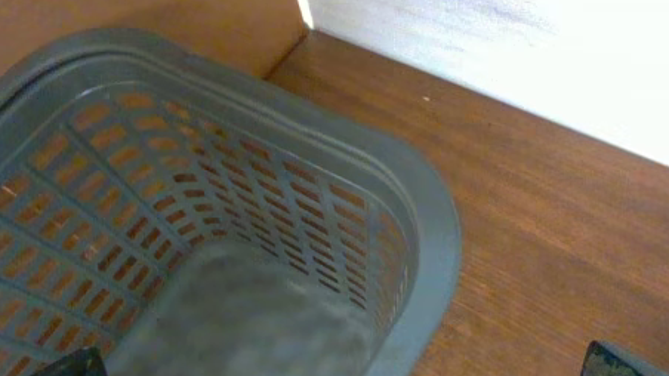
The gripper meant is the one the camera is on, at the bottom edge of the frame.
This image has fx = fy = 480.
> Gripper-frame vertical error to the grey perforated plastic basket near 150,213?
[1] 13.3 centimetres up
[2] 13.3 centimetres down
2
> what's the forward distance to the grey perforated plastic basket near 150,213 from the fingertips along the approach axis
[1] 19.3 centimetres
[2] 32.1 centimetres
2
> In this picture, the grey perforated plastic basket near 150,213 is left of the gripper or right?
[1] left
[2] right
1
